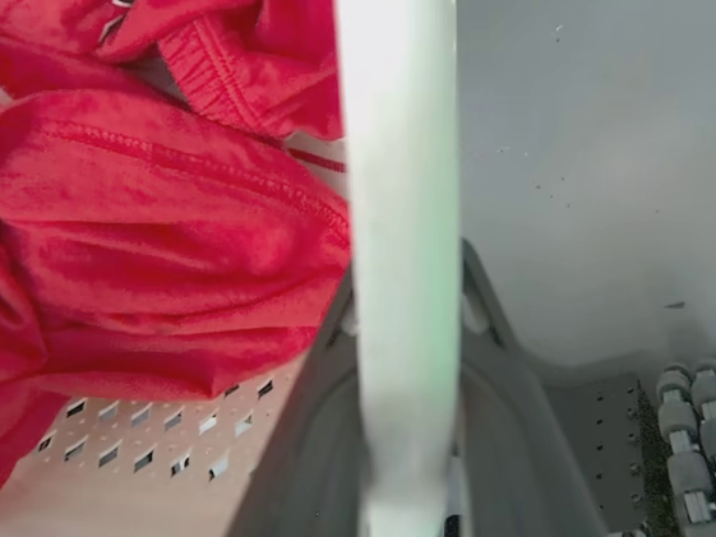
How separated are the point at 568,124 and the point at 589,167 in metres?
0.035

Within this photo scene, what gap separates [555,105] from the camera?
41.6cm

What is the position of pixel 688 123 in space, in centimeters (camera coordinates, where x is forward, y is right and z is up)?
(39.4, 21.8, 9.6)

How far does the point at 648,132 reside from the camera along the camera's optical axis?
40.5cm

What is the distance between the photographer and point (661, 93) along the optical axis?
0.391 metres

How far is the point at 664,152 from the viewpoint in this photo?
16.06 inches

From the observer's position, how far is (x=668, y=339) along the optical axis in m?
0.479

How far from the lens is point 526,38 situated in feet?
1.317

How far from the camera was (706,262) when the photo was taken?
436 mm

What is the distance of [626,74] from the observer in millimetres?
392

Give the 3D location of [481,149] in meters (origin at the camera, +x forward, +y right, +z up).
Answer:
(0.448, 0.089, 0.087)

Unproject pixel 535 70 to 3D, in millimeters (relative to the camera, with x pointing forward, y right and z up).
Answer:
(409, 119, 134)

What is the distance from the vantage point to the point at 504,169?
45.0 cm
